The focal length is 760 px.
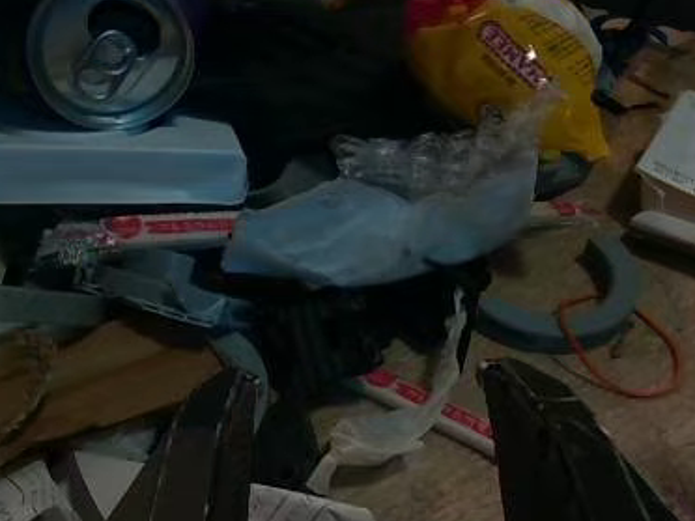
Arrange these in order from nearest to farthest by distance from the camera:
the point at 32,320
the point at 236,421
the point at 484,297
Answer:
the point at 236,421 < the point at 32,320 < the point at 484,297

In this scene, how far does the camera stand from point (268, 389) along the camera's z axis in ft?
0.75

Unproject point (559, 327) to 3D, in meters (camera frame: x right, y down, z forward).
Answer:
(0.071, 0.023, 0.261)

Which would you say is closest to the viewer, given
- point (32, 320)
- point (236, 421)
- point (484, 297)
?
point (236, 421)

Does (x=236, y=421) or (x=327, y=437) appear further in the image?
(x=327, y=437)

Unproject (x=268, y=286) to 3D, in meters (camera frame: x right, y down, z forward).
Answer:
(-0.025, 0.008, 0.244)

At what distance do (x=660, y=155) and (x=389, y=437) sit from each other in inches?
6.79

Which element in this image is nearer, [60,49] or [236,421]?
[236,421]

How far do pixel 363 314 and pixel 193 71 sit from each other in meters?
0.10

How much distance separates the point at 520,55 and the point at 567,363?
0.10 metres

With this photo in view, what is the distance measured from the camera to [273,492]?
17.4cm

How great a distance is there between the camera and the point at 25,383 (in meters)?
0.21

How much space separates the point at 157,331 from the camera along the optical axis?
9.36 inches

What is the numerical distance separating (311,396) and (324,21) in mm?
173

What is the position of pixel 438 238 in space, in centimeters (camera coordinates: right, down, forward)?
(2.9, -0.7, 24.6)

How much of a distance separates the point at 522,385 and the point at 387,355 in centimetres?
15.2

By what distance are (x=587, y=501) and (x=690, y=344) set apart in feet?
0.70

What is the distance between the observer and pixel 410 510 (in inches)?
8.51

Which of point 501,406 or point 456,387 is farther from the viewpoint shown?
point 456,387

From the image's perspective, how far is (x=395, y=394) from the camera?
0.24 m

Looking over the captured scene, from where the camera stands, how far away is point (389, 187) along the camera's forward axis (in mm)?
233

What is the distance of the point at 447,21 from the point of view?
10.43 inches

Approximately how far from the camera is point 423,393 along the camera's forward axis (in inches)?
9.52
